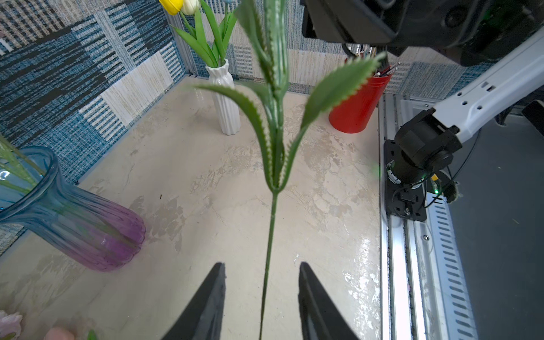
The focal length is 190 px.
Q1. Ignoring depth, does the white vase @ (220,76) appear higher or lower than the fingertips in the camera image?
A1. higher

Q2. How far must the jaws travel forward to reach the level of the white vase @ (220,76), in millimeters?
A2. 400

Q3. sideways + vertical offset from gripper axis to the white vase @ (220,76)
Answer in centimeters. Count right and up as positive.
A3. [-9.6, 6.2]

